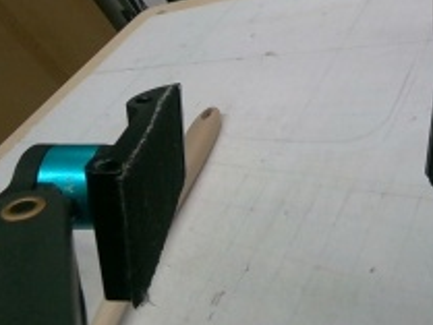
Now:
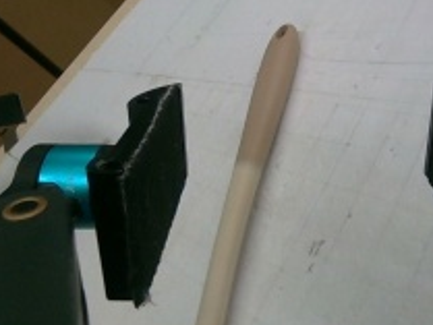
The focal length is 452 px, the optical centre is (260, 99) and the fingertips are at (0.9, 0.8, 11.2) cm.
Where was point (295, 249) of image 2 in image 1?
[199, 300]
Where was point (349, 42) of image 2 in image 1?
[261, 123]
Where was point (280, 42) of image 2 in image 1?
[204, 122]
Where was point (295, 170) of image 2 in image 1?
[206, 232]
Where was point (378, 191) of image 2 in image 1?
[271, 247]
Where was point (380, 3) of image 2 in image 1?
[288, 91]
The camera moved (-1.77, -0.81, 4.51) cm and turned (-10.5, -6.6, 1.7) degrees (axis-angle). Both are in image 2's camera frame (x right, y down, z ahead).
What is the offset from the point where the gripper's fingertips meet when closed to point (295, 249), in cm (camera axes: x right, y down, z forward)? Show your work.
Match in image 1: (199, 300)
Lens distortion: small
With the camera's turn undone = (199, 300) rotated by (10.5, 6.6, -1.7) degrees = (258, 207)
Disparity in y = 207 - 249 = -42 px
Pixels from centre = 207 - 99 = 108 px
Depth = (focal length · move down - pixels from centre · move ahead) / disparity = (452 · (-0.81) - 108 · 4.51) / (-42) = (-366.12 - 487.08) / (-42) = -853.2 / (-42) = 20.3 cm
Right of the camera = (x - centre x) · depth / focal length = (295 - 260) · 20.3 / 452 = 1.6 cm
Down from the camera = (y - centre y) · depth / focal length = (249 - 99) · 20.3 / 452 = 6.7 cm
From the fingertips = (right, down, depth) - fingertips = (1.6, 6.7, 20.3) - (0.9, 0.8, 11.2) = (0.7, 5.9, 9.1) cm
Between the fingers? no
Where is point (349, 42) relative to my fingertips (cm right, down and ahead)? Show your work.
Match in image 1: (261, 123)
Lens distortion: small
With the camera's turn undone = (261, 123) rotated by (10.5, 6.6, -1.7) degrees = (313, 39)
Disparity in x = 313 - 349 = -36 px
Pixels from centre = 313 - 260 = 53 px
Depth = (focal length · move right - pixels from centre · move ahead) / disparity = (452 · (-1.77) - 53 · 4.51) / (-36) = (-800.04 - 239.03) / (-36) = -1039.07 / (-36) = 28.9 cm
Right of the camera = (x - centre x) · depth / focal length = (349 - 260) · 28.9 / 452 = 5.7 cm
Down from the camera = (y - centre y) · depth / focal length = (42 - 99) · 28.9 / 452 = -3.6 cm
From the fingertips = (right, down, depth) - fingertips = (5.7, -3.6, 28.9) - (0.9, 0.8, 11.2) = (4.8, -4.4, 17.7) cm
Between the fingers? no
